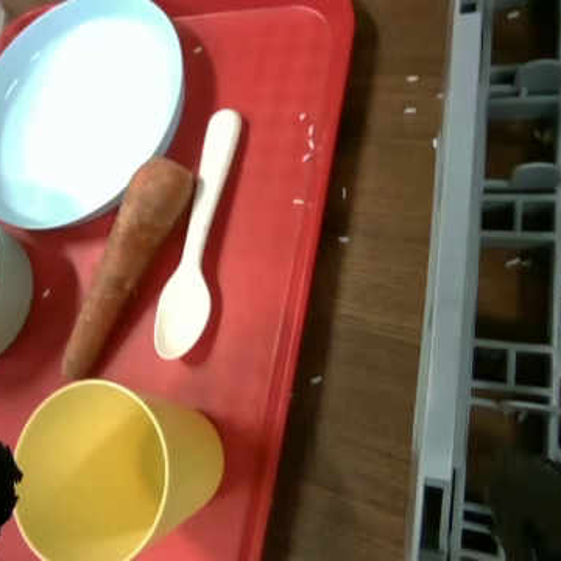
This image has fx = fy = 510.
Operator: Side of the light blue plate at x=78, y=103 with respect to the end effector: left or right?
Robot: Easy: left.
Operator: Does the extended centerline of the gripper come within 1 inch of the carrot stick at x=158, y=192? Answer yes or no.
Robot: No.
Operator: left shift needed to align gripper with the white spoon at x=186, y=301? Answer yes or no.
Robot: Yes.
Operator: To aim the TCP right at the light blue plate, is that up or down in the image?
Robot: Move the hand up.
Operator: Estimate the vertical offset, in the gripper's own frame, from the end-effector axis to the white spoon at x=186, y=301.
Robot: Move the gripper 2.4 inches down.
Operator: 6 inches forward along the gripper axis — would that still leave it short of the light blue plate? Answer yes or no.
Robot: Yes.
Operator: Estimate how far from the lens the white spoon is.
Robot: The white spoon sits about 11.5 inches away.
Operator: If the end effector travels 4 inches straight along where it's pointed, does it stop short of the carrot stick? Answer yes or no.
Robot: Yes.
